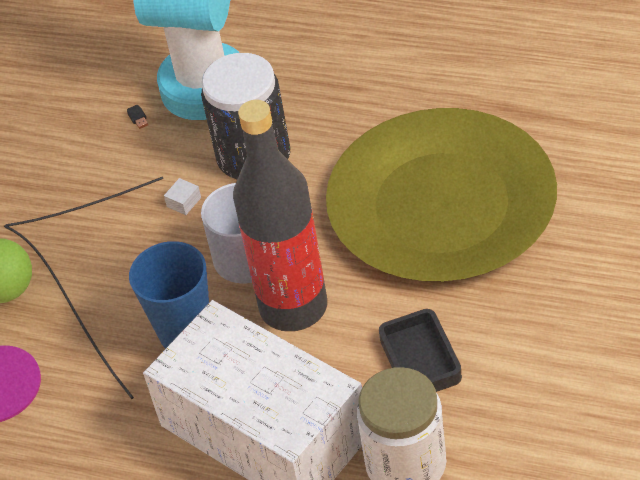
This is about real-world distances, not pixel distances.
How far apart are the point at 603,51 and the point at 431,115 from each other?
0.237 m

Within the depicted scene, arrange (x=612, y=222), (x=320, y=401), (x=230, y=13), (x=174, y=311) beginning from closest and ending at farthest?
1. (x=320, y=401)
2. (x=174, y=311)
3. (x=612, y=222)
4. (x=230, y=13)

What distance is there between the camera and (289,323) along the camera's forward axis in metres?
1.745

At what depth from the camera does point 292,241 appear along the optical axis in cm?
164.7

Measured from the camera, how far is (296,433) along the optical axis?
155.6 centimetres

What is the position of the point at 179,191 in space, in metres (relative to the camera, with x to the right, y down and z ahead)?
(-0.162, -0.056, 1.878)

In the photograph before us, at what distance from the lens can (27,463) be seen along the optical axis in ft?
5.526

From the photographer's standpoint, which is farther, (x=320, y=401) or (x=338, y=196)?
(x=338, y=196)

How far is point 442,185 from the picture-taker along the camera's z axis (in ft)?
6.105

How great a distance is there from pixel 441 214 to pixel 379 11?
13.97 inches

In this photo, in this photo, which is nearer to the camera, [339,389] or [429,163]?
[339,389]

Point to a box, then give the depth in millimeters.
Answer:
(255, 400), 1586 millimeters

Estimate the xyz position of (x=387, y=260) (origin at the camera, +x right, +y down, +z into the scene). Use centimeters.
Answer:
(7.4, 2.2, 178.3)

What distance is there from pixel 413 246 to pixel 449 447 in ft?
0.864

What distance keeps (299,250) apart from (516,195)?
30.3 centimetres

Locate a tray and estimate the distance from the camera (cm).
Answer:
[421, 347], 172.0 cm

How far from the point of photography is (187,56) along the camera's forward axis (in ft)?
6.307

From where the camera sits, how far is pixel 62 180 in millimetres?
1938

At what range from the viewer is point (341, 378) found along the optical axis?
62.64 inches
